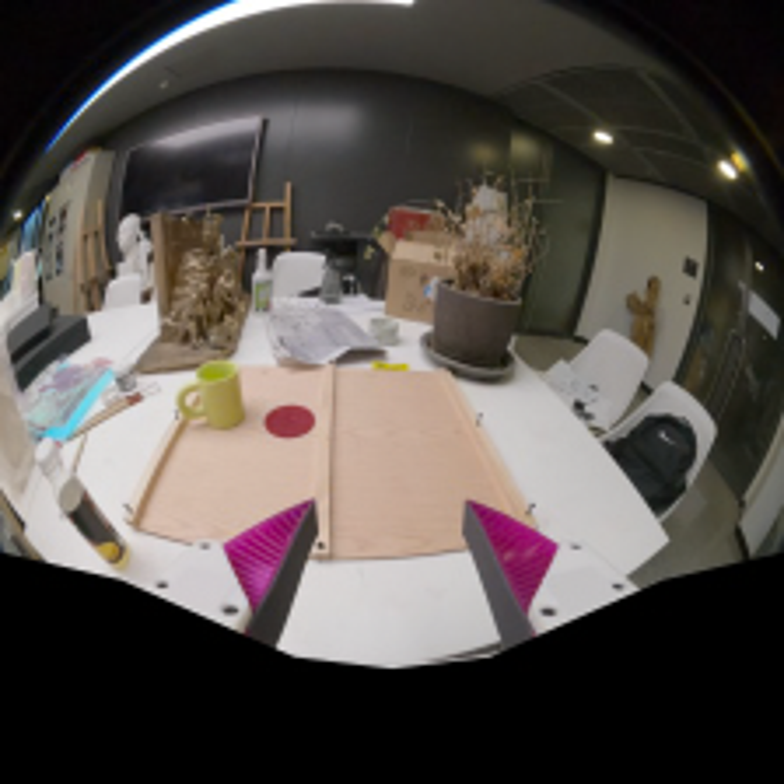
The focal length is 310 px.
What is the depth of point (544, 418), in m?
0.632
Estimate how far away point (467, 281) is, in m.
0.719
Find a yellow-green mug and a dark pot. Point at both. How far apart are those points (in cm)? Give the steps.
Yellow-green mug: pixel (215, 397), depth ≈ 43.1 cm
Dark pot: pixel (474, 330), depth ≈ 69.7 cm
Offset in the image plane ≈ 49.9 cm
Depth offset = 69.7 - 43.1 = 26.6 cm
Distance = √(offset in the image plane² + depth offset²) = √(49.9² + 26.6²) = 56.5 cm
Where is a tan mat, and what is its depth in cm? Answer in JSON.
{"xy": [334, 456], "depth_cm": 45.9}
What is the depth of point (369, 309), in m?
1.113
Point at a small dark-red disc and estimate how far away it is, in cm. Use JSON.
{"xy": [292, 421], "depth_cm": 51.2}
